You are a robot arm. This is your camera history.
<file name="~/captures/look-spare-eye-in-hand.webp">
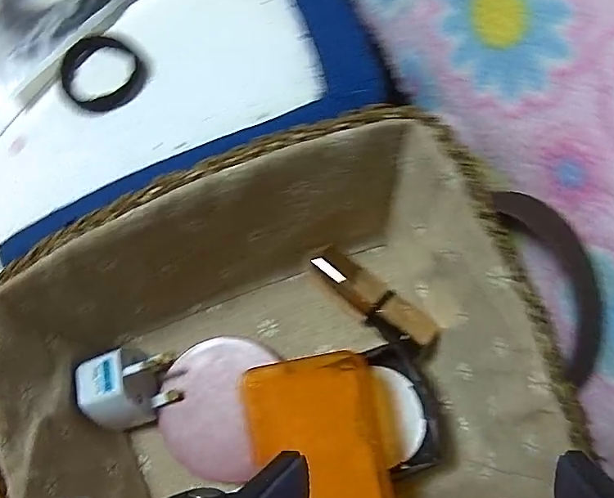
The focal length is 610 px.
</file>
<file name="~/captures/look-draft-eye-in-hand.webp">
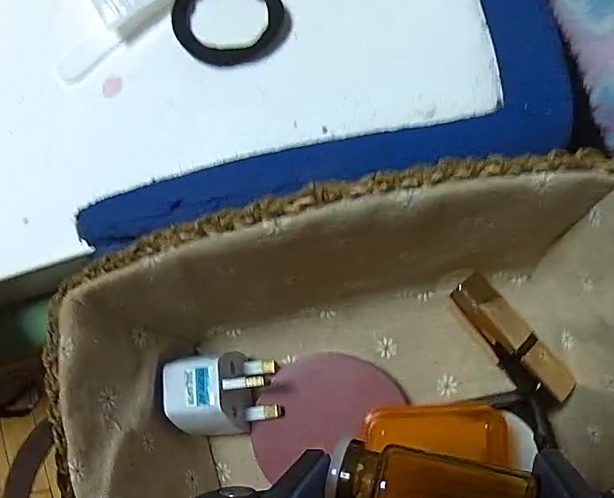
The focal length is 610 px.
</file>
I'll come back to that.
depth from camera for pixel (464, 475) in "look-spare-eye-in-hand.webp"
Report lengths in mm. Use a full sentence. The distance between the lens and pixel (464, 475) in "look-spare-eye-in-hand.webp" is 280 mm.
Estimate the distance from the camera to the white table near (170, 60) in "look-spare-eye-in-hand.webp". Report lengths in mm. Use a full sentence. The white table near (170, 60) in "look-spare-eye-in-hand.webp" appears at a camera distance of 326 mm.
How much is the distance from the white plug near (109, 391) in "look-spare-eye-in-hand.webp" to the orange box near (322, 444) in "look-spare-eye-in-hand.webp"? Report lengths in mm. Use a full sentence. The vector from the white plug near (109, 391) in "look-spare-eye-in-hand.webp" to the orange box near (322, 444) in "look-spare-eye-in-hand.webp" has a length of 109 mm.
